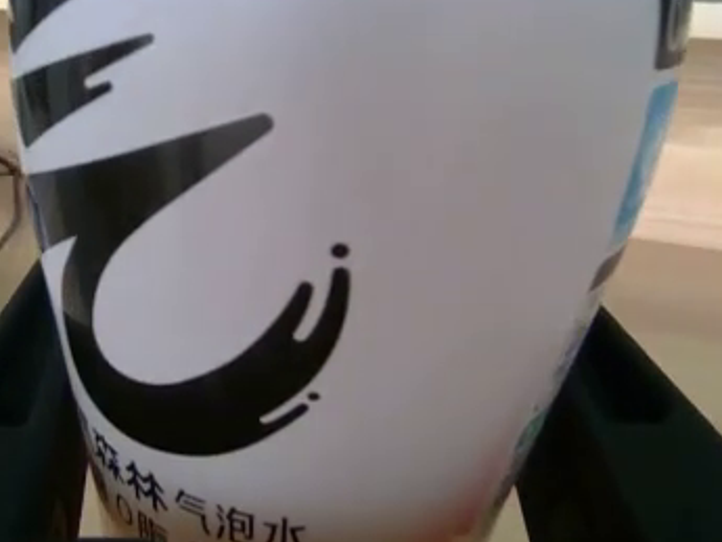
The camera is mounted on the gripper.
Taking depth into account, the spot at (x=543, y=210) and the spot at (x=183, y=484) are forty-seven millimetres apart.
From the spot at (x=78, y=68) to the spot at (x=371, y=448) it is forty-seven millimetres.
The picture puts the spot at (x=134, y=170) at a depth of fifty-nine millimetres.
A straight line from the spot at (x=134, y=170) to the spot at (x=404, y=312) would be twenty-eight millimetres long.
